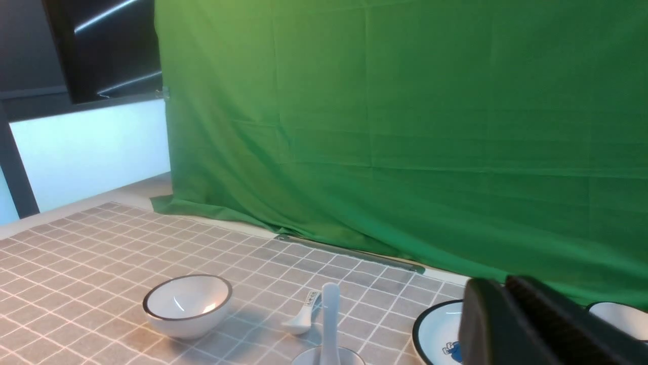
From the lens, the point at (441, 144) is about 72.4 centimetres away.
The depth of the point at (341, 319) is 64.1 centimetres.
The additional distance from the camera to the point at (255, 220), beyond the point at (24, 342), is 34.7 centimetres.
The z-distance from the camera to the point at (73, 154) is 138.7 centimetres.
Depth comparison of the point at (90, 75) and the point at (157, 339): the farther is the point at (90, 75).
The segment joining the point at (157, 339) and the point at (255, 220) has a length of 37.6 centimetres.
